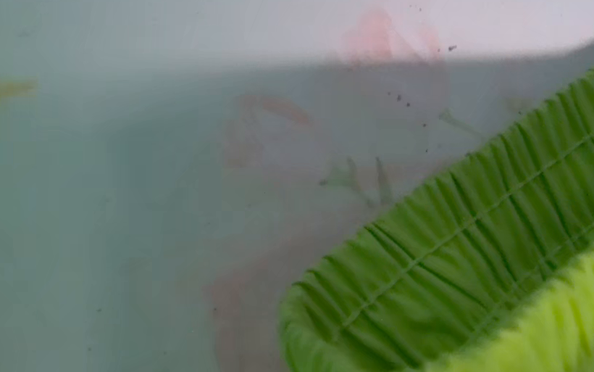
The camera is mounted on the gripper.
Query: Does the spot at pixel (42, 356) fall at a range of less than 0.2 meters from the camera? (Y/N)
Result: Y
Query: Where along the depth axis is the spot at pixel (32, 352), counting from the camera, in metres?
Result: approximately 0.123 meters
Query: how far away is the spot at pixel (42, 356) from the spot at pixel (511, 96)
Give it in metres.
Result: approximately 0.130 meters
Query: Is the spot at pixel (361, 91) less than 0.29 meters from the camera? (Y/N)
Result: Y
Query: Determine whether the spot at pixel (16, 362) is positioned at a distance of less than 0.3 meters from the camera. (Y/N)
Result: Y
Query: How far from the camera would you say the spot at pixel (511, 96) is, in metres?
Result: approximately 0.132 meters
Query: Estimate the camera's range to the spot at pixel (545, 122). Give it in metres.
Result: approximately 0.121 meters
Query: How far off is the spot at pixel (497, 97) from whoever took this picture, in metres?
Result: approximately 0.132 meters
